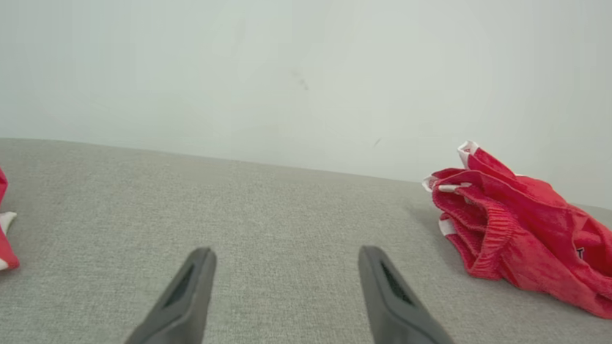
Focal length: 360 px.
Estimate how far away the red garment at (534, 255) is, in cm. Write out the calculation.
Physical span ~ 7.5 cm
Endpoints: (517, 287), (564, 201)
Apparent span = sqrt((564 - 517)**2 + (287 - 201)**2) = 98 px
Depth = focal length * physical span / apparent span = 360 * 7.5 / 98 = 27.6 cm
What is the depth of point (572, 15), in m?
0.571
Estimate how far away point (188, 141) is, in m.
0.616
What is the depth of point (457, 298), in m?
0.271
